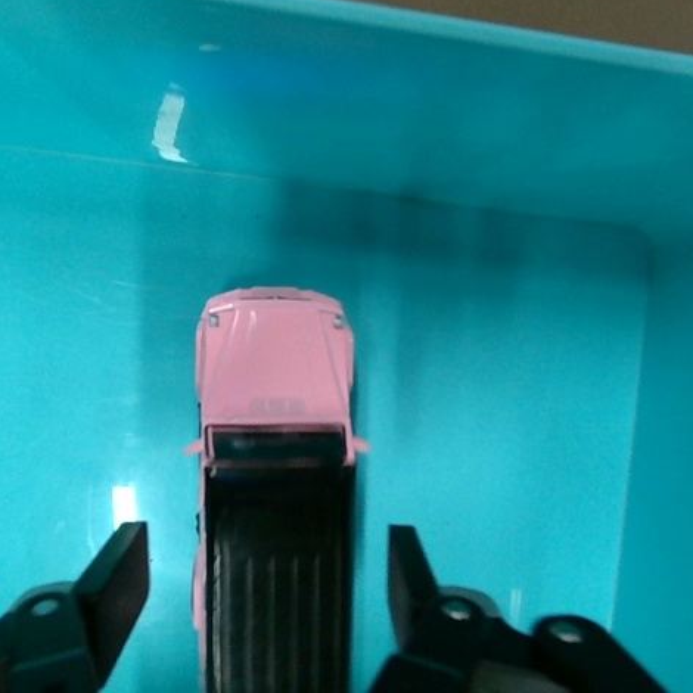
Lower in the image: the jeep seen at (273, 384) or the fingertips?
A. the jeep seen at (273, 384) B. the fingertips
B
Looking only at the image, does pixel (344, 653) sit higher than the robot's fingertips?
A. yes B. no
B
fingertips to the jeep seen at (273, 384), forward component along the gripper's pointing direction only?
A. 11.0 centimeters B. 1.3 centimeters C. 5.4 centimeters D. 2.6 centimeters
D
